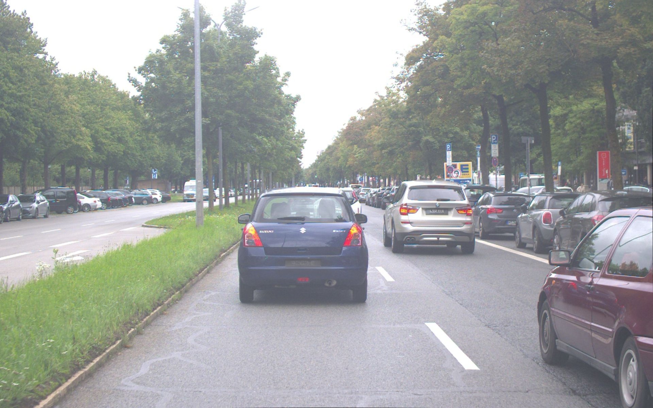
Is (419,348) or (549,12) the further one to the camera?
(549,12)

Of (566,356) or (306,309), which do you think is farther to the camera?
(306,309)

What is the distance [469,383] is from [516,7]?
94.2 feet

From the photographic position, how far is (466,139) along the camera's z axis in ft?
233

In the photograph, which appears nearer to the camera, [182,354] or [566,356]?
[566,356]

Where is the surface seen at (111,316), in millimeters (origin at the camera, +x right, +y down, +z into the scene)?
(-1942, 1059, 10634)

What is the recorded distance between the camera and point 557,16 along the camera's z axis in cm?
3133

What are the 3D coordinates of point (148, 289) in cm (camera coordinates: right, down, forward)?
(-195, 99, 1289)

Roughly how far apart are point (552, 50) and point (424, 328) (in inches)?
908

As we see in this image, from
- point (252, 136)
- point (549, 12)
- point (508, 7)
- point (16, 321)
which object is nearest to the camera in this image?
point (16, 321)

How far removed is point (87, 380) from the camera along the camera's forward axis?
867 centimetres

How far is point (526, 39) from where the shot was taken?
31.6 metres

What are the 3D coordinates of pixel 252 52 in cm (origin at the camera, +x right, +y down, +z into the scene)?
(-316, -639, 5093)

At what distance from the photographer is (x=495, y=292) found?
16636mm

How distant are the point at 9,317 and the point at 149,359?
1.37 meters

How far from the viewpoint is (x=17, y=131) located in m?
67.2

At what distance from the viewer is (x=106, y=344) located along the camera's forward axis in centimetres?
988

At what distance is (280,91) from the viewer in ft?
171

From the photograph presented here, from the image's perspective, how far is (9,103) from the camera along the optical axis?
60523 mm

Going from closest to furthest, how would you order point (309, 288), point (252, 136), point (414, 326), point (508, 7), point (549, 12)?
point (414, 326)
point (309, 288)
point (549, 12)
point (508, 7)
point (252, 136)

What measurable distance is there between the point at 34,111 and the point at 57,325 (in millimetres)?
57748

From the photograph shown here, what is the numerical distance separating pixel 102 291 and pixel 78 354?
3.07 m

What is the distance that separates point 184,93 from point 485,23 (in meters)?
17.8
